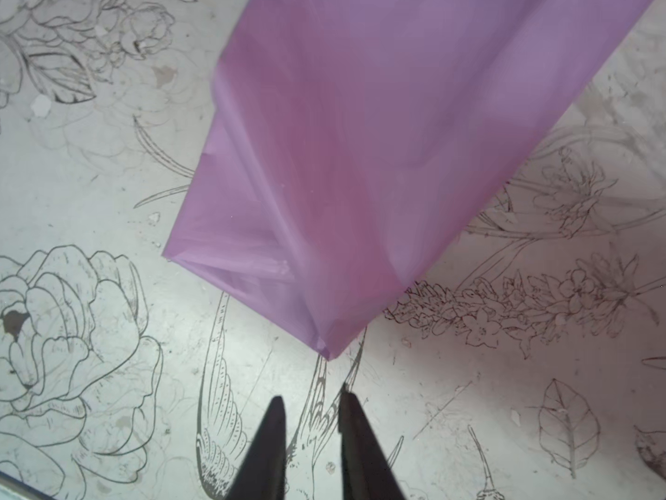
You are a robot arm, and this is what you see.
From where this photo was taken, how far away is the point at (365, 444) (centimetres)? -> 7.5
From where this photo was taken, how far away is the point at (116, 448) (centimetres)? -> 16.9
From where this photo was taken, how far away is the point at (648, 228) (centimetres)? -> 18.5
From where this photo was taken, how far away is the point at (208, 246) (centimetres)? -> 16.8
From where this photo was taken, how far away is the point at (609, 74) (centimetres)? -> 18.2
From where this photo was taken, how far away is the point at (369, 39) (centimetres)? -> 17.0
